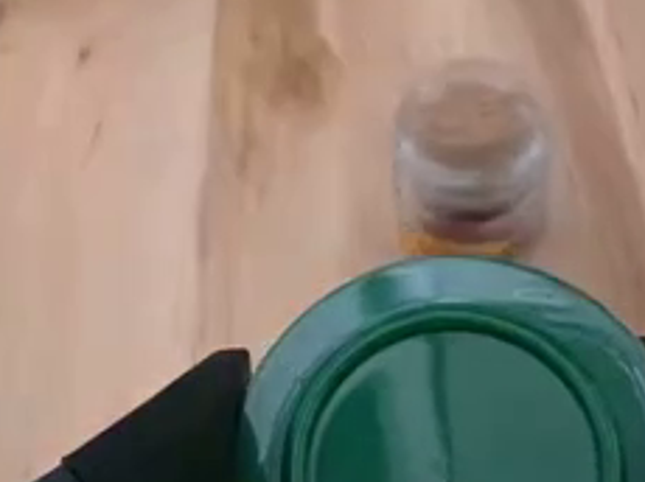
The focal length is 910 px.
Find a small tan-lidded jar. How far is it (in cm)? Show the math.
Location: (472, 133)
Opposite edges: (396, 156), (551, 156)
Apparent span = 551 − 396 = 155 px
Physical span ≈ 3.8 cm
Depth = focal length × physical span ÷ apparent span = 910 × 3.8 ÷ 155 = 22.3 cm
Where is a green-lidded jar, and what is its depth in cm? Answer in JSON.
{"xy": [464, 458], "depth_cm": 8.3}
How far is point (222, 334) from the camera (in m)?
0.259
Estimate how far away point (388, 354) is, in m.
0.088
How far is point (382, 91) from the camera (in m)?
0.309
